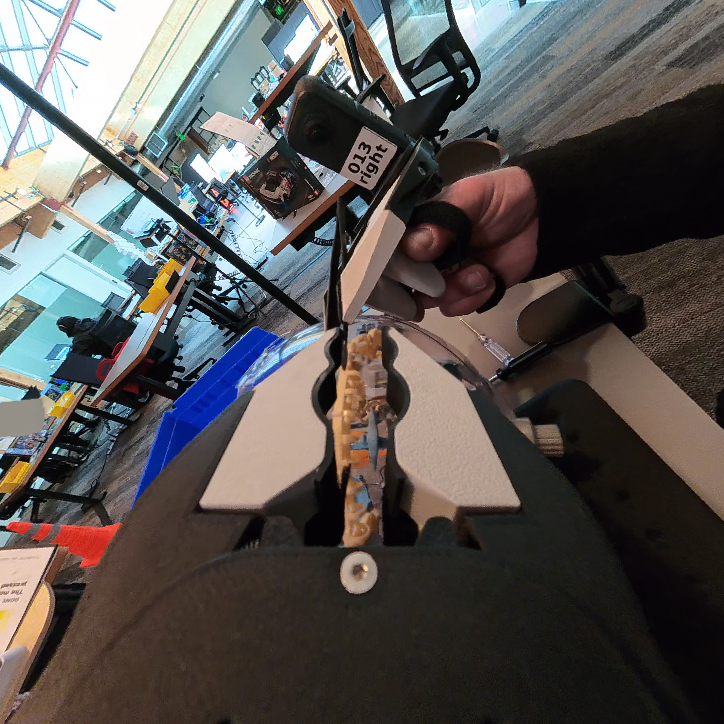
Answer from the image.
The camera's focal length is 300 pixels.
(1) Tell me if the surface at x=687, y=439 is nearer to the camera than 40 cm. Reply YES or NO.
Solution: YES
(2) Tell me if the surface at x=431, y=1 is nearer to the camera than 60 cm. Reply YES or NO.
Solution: NO
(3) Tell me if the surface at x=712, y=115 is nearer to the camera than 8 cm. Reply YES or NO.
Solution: NO
